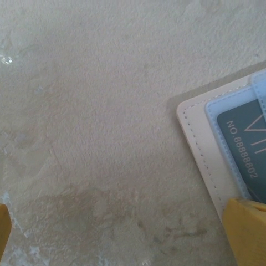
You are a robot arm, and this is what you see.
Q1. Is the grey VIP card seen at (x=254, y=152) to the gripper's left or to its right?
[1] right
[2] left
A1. 1

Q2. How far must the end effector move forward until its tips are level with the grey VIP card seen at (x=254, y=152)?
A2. 0.010 m

